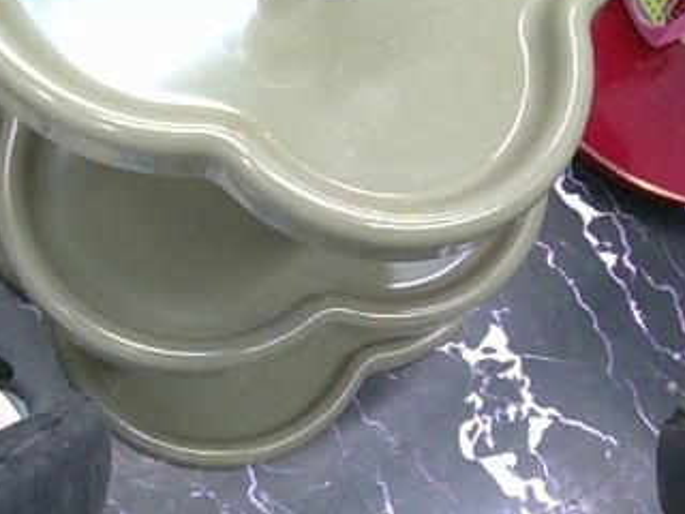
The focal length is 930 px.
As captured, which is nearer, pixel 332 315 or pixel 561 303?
pixel 332 315

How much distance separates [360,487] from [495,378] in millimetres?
95

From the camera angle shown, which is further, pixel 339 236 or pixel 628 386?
pixel 628 386

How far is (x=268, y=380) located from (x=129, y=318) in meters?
0.14

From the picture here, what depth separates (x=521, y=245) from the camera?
1.220 ft

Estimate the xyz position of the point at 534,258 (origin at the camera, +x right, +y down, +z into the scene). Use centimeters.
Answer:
(11.0, 0.1, 52.2)

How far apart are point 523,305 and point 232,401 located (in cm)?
17.1

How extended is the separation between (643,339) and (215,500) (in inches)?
10.03

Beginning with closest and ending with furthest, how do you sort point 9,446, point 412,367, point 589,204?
point 9,446 → point 412,367 → point 589,204

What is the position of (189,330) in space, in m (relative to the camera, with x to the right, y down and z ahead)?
(-0.055, 0.027, 0.340)

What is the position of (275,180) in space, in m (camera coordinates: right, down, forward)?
(-0.017, -0.019, 0.238)

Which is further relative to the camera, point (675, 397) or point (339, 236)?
point (675, 397)

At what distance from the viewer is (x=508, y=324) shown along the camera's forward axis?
1.672 feet

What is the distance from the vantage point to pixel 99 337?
1.083ft

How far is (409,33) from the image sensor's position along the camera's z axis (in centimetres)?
26.6

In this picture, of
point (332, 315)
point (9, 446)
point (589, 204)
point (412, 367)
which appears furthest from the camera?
point (589, 204)

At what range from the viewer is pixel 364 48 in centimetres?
26.3

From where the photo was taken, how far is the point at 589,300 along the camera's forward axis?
1.712 feet

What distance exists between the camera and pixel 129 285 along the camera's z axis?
1.123ft

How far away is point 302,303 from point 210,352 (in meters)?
0.04

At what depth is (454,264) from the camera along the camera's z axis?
0.37 m

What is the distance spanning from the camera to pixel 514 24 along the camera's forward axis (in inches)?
10.76
